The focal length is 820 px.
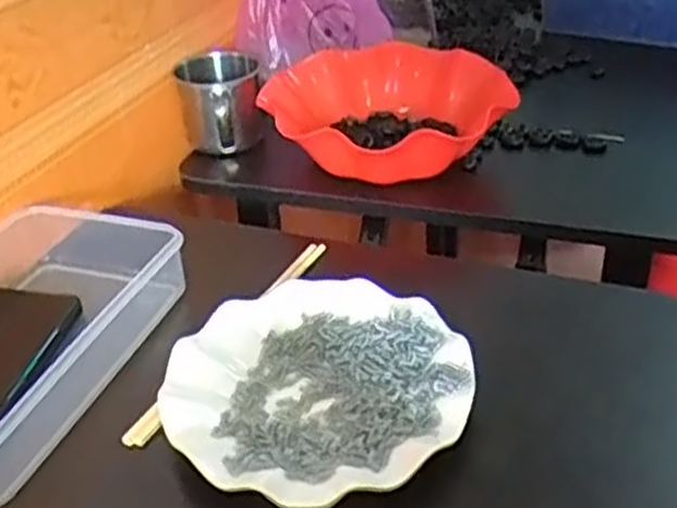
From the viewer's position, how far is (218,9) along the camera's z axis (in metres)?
0.921

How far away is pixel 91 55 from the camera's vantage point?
2.321 feet

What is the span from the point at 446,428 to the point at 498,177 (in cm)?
38.3

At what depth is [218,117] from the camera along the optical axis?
759mm

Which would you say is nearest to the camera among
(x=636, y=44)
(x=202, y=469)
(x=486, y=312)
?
(x=202, y=469)

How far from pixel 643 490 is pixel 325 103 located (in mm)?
509

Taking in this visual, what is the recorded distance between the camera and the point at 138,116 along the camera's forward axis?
0.809m

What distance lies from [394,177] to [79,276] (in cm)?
26.9

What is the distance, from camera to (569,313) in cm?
56.1

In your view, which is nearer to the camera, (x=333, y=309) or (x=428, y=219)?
(x=333, y=309)

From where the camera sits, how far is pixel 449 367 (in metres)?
0.493

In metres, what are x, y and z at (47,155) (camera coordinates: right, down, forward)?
(-0.236, -0.080, 0.666)

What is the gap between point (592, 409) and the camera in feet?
1.581

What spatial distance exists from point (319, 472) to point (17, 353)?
0.260 metres

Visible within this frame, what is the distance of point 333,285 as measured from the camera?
0.567 meters

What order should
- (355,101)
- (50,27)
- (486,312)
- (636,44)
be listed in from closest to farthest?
(486,312) → (50,27) → (355,101) → (636,44)

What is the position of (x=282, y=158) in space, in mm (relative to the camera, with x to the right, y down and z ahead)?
(-54, -92, 793)

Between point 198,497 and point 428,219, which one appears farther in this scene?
point 428,219

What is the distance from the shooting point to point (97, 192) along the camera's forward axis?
2.424 ft

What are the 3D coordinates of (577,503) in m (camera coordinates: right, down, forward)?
(0.129, 0.134, 0.440)

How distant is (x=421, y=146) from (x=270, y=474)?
0.315m

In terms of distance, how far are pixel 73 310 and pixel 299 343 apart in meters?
0.173

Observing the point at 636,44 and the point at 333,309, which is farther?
the point at 636,44
